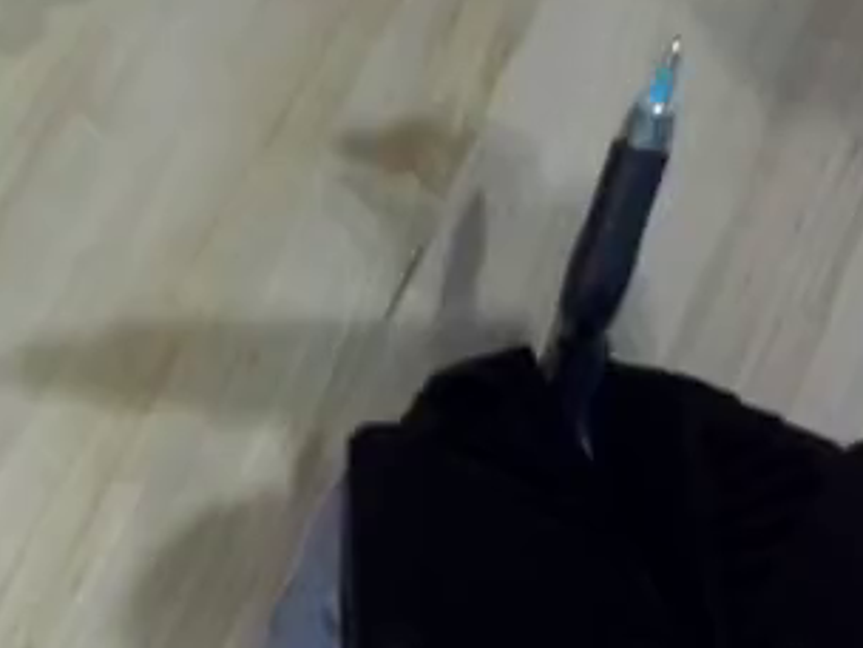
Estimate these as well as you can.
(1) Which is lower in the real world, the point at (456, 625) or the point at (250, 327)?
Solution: The point at (250, 327)
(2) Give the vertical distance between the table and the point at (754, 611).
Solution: Around 23.7 cm
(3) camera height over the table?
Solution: Around 34.7 cm
